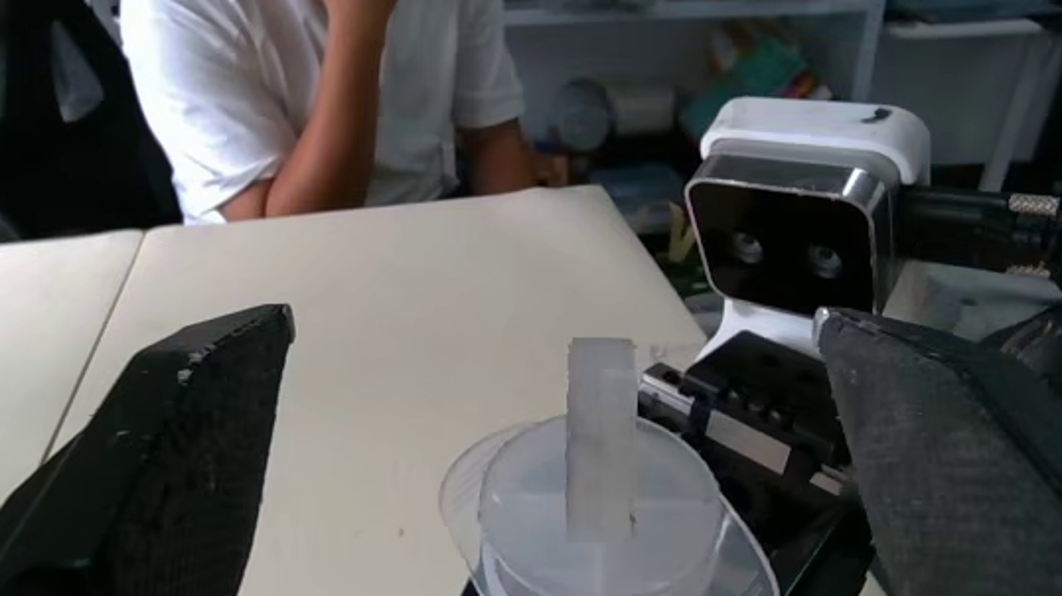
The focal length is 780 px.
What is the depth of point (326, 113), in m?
0.758
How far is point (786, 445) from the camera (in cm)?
16.1
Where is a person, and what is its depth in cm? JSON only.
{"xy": [322, 20], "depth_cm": 80.7}
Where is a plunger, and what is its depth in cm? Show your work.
Pixel: (601, 435)
Endpoints: (601, 338), (601, 543)
Apparent size = 543 - 338 = 205 px
True size ≈ 2.9 cm
Depth = focal length * true size / apparent size = 780 * 2.9 / 205 = 11.0 cm
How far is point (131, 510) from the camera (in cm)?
6.1
